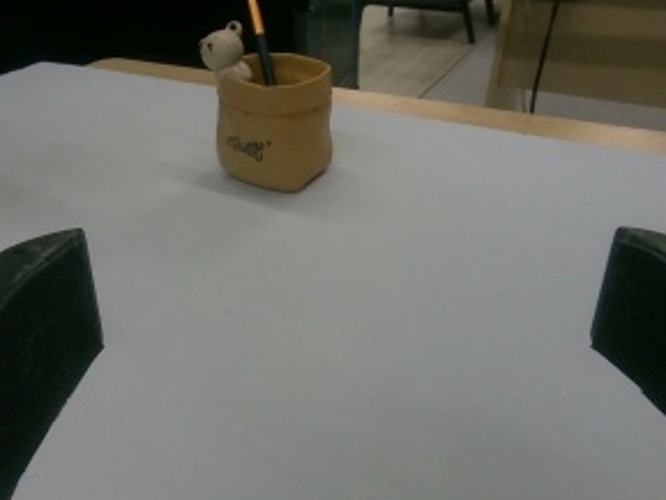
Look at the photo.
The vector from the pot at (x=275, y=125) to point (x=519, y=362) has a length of 20.5 centimetres.
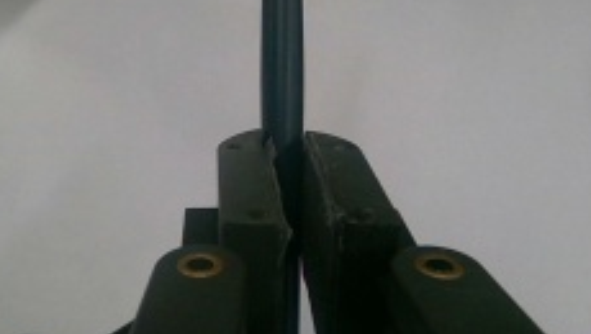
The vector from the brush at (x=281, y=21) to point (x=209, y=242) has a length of 4.3 centimetres.
